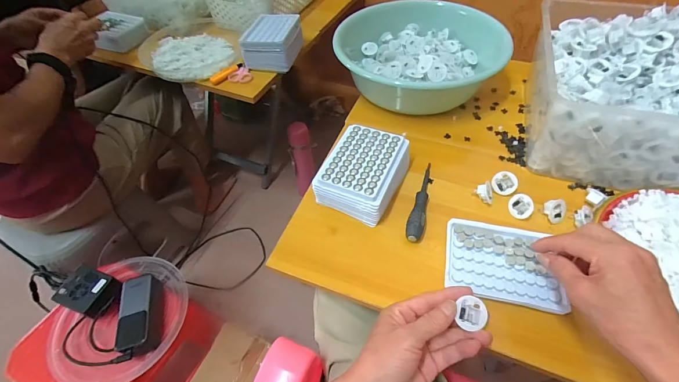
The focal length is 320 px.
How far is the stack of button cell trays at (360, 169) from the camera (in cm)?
47.4
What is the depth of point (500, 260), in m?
0.381
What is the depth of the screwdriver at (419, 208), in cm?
46.1
